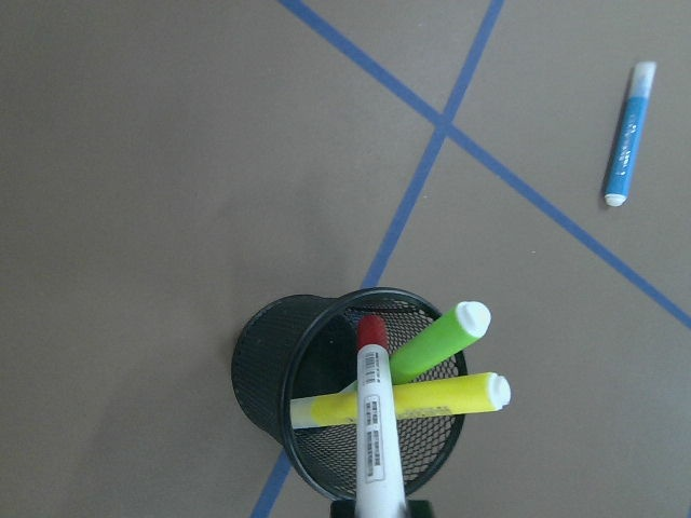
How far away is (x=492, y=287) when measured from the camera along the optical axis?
34.3 cm

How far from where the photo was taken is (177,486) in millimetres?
255

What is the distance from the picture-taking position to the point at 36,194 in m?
0.23

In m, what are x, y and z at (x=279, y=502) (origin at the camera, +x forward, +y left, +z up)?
(0.276, 0.037, -0.133)

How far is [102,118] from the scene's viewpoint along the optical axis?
246 millimetres

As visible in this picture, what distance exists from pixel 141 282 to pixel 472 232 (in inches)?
8.20

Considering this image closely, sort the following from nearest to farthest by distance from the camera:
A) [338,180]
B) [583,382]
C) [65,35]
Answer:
[65,35]
[338,180]
[583,382]

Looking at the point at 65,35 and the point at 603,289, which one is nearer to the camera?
the point at 65,35

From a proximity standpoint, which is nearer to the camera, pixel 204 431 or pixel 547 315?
pixel 204 431

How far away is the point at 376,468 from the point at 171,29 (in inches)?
9.37

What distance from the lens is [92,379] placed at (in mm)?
240

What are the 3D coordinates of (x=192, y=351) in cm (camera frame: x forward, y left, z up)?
(26.0, 7.9, -4.7)

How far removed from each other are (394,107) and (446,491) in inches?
9.74

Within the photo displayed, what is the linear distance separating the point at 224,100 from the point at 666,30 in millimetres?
398

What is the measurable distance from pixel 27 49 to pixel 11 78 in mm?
16

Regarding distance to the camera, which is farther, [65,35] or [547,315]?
[547,315]

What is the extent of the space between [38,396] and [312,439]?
0.13 meters

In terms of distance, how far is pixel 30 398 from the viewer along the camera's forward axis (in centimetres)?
23.0

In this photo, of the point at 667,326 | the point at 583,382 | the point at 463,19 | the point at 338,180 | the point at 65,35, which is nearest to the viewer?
the point at 65,35

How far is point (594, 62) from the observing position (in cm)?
39.3

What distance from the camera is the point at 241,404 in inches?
10.34

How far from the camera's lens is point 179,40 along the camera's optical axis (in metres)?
0.26

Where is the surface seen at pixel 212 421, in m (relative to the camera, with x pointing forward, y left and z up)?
(0.263, 0.070, -0.084)
